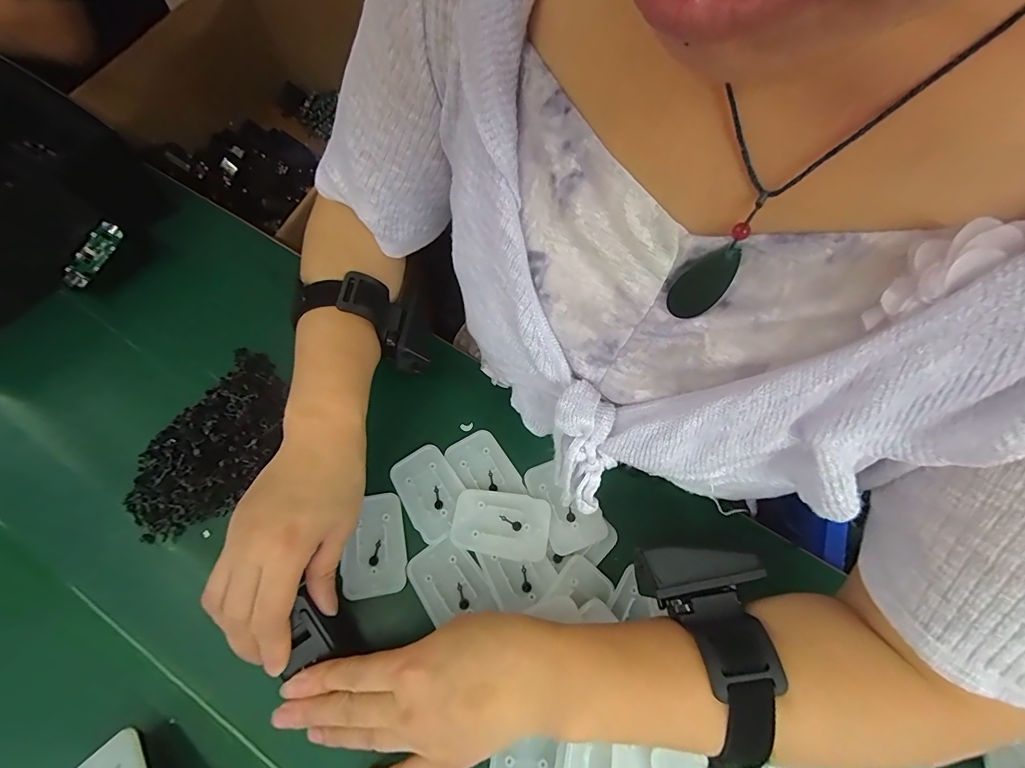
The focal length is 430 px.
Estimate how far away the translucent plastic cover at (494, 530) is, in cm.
32.1
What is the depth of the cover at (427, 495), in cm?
33.2
